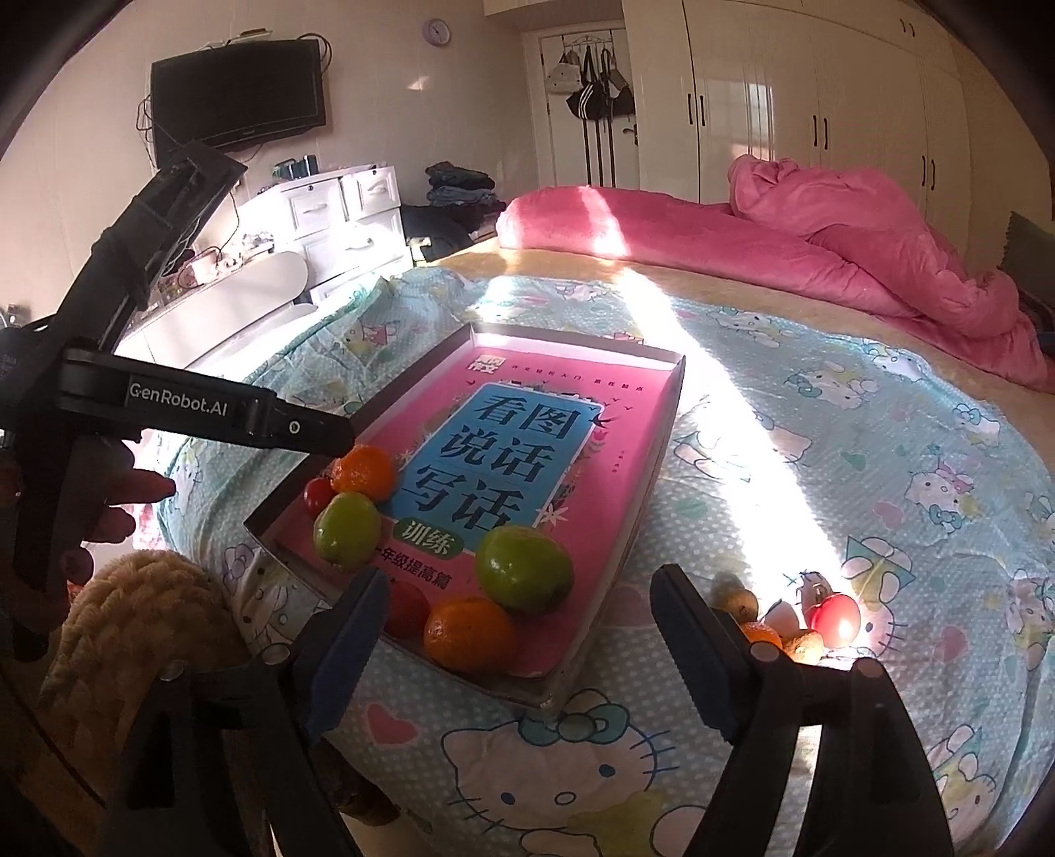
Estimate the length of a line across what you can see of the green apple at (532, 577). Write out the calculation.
Physical span ≈ 4.9 cm
Edges: (480, 544), (565, 598)
Span in the image = sqrt((565 - 480)^2 + (598 - 544)^2) = 101 px
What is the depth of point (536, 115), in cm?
244.8
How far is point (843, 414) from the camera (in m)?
0.306
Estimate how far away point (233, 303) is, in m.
0.896
